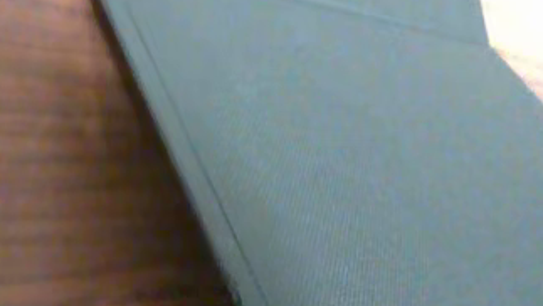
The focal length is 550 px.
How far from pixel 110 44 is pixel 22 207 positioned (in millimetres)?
48

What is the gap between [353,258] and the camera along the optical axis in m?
0.124

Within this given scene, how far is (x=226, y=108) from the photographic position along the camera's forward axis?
0.452 ft

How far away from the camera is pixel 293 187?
0.131 meters

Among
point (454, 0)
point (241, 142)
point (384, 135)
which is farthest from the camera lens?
point (454, 0)

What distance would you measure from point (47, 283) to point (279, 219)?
0.052m

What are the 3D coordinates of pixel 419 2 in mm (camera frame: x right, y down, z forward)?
(65, -67, 254)

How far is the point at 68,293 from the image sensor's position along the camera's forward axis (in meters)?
0.114

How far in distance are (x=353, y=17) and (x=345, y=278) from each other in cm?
12.8

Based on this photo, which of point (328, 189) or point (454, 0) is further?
point (454, 0)

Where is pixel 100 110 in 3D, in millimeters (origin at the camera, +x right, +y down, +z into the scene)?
(-42, -10, 130)

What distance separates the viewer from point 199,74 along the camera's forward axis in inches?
5.51

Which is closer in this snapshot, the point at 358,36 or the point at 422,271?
the point at 422,271

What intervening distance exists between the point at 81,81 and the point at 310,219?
0.063m

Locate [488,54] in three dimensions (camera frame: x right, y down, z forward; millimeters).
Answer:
(104, -47, 278)

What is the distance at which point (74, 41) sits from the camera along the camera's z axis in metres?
0.130

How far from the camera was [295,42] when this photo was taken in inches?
7.04

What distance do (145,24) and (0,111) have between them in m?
0.042

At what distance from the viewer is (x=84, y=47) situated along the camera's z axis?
0.131 meters

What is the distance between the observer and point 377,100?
0.602ft

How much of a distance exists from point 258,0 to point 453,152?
3.19 inches

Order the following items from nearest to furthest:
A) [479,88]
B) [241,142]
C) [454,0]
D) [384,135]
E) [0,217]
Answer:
[0,217]
[241,142]
[384,135]
[479,88]
[454,0]
